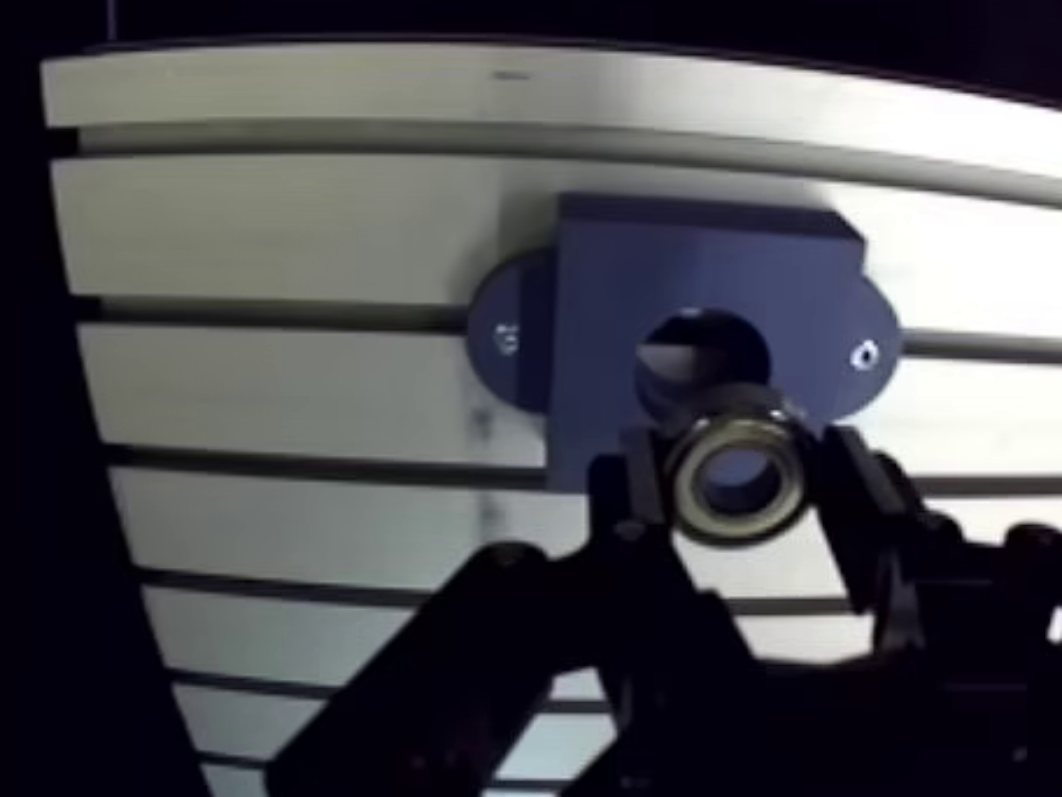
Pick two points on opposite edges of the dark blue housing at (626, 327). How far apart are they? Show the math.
Real span ≈ 10.4 cm
Edge pixels: (473, 369), (863, 263)
Apparent span = √((863 − 473)² + (369 − 263)²) = 404 px
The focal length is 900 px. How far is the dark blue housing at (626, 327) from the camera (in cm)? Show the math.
Distance from the camera = focal length × real span / apparent span = 900 × 10.4 / 404 = 23.2 cm
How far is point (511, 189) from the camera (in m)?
0.225
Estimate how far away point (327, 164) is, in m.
0.219
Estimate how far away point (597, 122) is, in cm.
21.7
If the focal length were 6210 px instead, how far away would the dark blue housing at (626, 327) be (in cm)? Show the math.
Distance from the camera = focal length × real span / apparent span = 6210 × 10.4 / 404 = 159.9 cm
